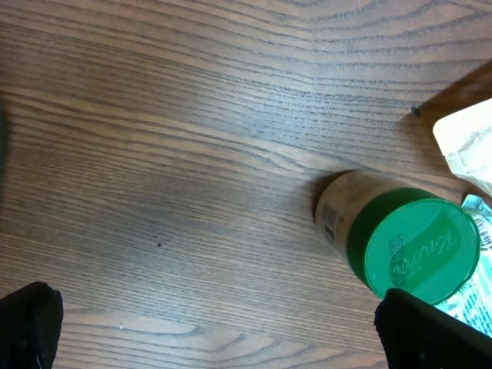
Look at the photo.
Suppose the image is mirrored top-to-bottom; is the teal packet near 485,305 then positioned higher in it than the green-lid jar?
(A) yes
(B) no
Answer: A
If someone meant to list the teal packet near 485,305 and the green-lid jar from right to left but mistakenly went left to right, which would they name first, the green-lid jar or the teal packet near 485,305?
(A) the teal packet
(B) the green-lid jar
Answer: B
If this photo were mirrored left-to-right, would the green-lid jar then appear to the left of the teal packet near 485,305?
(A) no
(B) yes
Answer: A
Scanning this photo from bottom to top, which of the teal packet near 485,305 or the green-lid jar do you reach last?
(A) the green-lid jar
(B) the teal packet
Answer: A
